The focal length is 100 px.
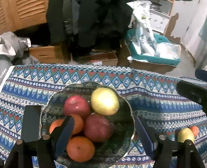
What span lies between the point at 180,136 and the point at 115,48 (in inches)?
28.80

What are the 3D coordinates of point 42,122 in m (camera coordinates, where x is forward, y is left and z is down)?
(0.252, 0.185, 0.116)

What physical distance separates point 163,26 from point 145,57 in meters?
0.418

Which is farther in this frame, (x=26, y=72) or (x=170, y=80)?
(x=170, y=80)

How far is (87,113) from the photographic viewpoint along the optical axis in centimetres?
24.7

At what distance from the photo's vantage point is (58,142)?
6.7cm

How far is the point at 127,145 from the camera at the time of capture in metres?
0.199

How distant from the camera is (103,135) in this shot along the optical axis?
20.4 cm

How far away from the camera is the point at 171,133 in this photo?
0.256m

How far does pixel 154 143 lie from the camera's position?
64 mm

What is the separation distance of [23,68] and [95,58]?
1.705ft

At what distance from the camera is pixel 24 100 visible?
28.3 centimetres

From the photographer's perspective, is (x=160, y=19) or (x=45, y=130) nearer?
(x=45, y=130)

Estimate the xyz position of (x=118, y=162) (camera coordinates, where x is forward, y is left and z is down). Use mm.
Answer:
(206, -38, 205)

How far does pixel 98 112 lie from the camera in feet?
0.799

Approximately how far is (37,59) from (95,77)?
70.5cm

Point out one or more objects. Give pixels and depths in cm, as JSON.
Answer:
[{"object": "fruit bowl", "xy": [128, 111], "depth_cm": 24.8}]

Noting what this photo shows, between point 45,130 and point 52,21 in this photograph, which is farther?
point 52,21
